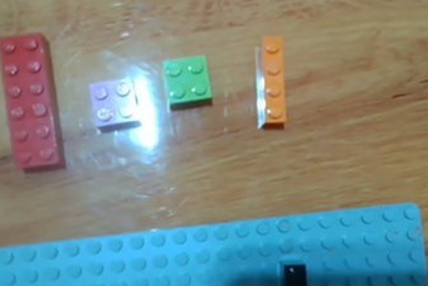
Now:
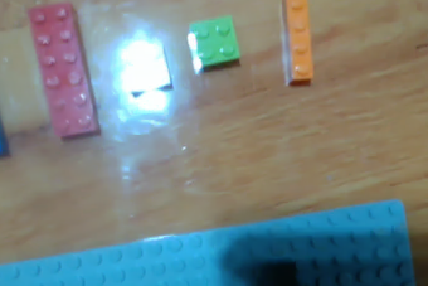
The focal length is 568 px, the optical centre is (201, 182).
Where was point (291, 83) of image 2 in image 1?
[264, 126]
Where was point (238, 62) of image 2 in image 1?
[210, 102]
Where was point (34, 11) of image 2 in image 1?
[4, 41]
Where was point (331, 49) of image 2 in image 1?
[306, 94]
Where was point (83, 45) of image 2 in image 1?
[53, 78]
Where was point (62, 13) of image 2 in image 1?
[32, 44]
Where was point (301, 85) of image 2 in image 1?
[274, 128]
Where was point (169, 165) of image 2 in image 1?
[134, 204]
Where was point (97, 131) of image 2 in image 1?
[60, 165]
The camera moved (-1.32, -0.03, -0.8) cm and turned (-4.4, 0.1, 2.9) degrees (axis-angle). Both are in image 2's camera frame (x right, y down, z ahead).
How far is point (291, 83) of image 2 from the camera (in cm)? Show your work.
Match in image 1: (264, 126)
Lens distortion: small
With the camera's turn undone = (264, 126) rotated by (4.4, -0.1, -2.9) degrees = (260, 78)
Parallax in x = 260 - 291 = -31 px
Pixels from centre = 260 - 201 = 59 px
Depth = (focal length × move right - pixels from centre × move ahead) / parallax = (568 × (-1.32) - 59 × (-0.8)) / (-31) = (-749.76 - (-47.2)) / (-31) = -702.56 / (-31) = 22.7 cm
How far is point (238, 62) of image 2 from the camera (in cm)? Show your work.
Match in image 1: (210, 102)
Lens distortion: small
With the camera's turn undone = (210, 102) rotated by (4.4, -0.1, -2.9) degrees = (204, 57)
Parallax in x = 204 - 238 = -34 px
Pixels from centre = 204 - 201 = 3 px
Depth = (focal length × move right - pixels from centre × move ahead) / parallax = (568 × (-1.32) - 3 × (-0.8)) / (-34) = (-749.76 - (-2.4)) / (-34) = -747.36 / (-34) = 22.0 cm
